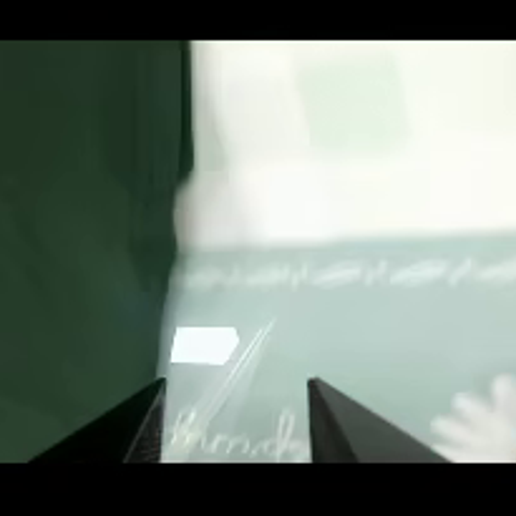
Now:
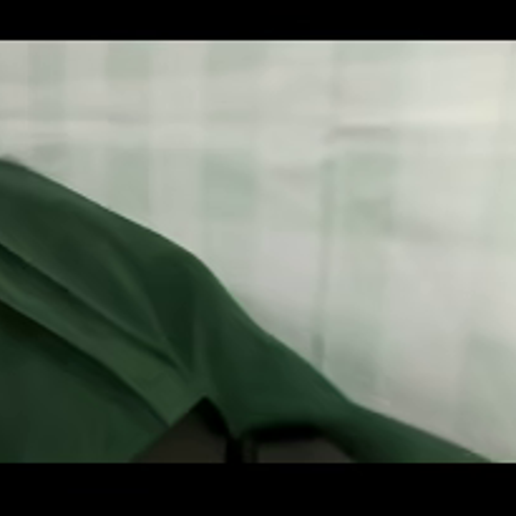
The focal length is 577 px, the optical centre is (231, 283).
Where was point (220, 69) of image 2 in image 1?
out of view
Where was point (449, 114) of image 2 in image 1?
out of view
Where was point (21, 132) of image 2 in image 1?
out of view
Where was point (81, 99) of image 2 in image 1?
out of view
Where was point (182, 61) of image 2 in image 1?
out of view
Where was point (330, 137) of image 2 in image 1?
out of view
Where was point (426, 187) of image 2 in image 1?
out of view
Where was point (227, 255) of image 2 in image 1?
out of view
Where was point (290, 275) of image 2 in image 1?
out of view
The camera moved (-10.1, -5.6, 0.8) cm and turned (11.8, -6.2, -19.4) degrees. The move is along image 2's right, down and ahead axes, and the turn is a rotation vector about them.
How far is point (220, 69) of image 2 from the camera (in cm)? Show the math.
In image 1: out of view, so can't triangulate
Depth by eye ≈ 31.8 cm
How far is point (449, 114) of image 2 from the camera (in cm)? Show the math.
In image 1: out of view, so can't triangulate
Depth by eye ≈ 25.5 cm
